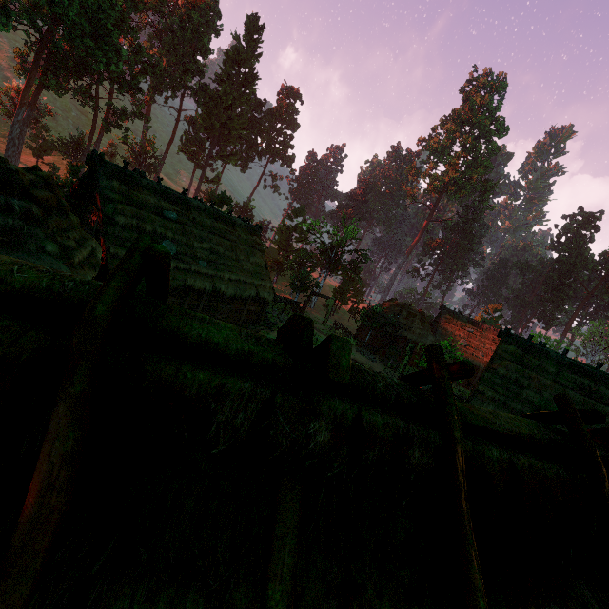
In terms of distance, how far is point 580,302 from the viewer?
64.1 metres

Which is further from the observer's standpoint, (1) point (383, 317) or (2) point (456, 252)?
(2) point (456, 252)

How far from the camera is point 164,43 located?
44.8 m

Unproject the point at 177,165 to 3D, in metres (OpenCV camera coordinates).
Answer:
(-31.76, -34.85, 76.12)

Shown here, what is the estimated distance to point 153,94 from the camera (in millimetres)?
44625

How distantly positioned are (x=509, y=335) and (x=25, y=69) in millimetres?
50152

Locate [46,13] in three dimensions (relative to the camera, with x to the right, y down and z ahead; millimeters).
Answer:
(-23412, -26343, 27594)

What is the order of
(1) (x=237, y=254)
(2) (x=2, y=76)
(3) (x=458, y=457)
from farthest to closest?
1. (2) (x=2, y=76)
2. (1) (x=237, y=254)
3. (3) (x=458, y=457)

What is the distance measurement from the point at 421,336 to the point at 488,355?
29.2 ft

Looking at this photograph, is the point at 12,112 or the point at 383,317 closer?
the point at 383,317

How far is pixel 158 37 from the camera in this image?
166 ft

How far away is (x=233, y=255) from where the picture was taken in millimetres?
21594

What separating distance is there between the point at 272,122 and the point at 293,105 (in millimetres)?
6962

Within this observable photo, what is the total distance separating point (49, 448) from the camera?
1170 millimetres

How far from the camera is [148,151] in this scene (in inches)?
1825

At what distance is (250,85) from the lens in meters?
50.2

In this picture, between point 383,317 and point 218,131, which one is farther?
point 218,131

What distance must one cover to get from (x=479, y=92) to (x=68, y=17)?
2701 inches

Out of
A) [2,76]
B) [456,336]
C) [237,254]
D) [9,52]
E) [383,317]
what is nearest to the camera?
[237,254]

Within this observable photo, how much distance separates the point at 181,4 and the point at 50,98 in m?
30.5

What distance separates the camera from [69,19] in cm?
2708

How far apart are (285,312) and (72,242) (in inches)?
928

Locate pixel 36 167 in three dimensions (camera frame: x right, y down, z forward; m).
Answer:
(-9.31, -4.75, 10.59)
